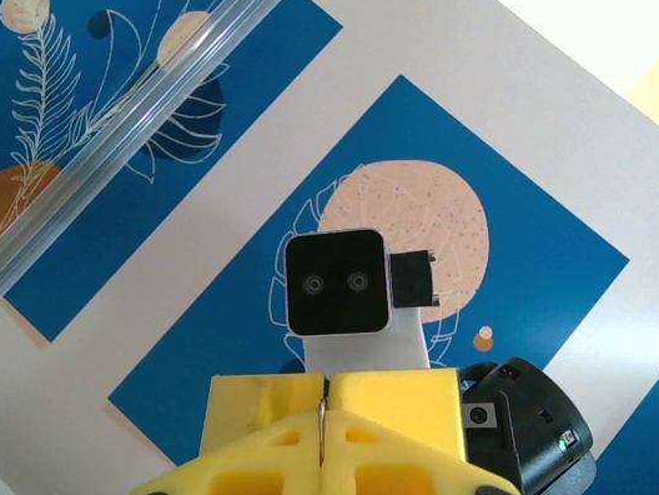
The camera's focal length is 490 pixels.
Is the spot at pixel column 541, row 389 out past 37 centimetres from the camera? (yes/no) no
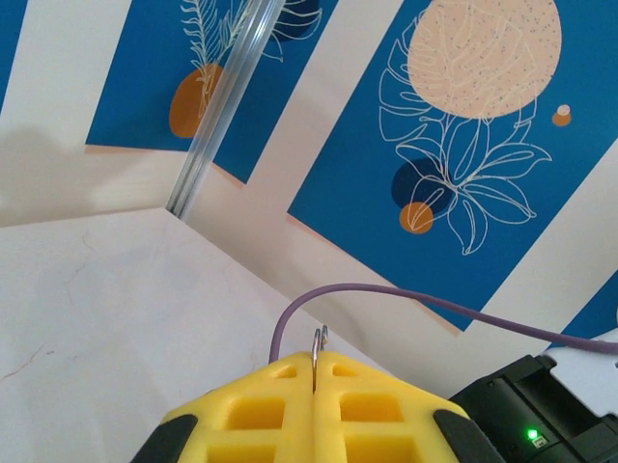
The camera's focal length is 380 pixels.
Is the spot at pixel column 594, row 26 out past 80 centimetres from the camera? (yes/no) no
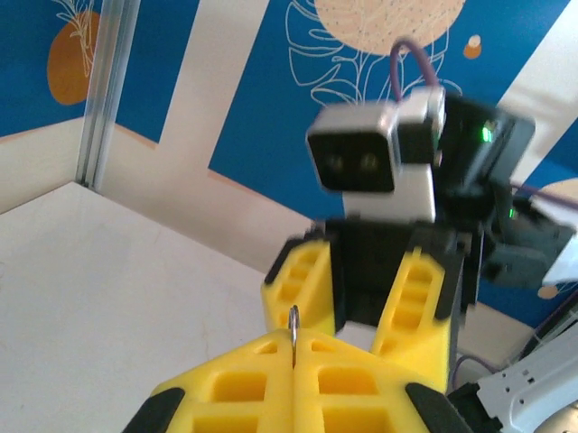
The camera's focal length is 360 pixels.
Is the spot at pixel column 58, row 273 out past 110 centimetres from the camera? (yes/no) no
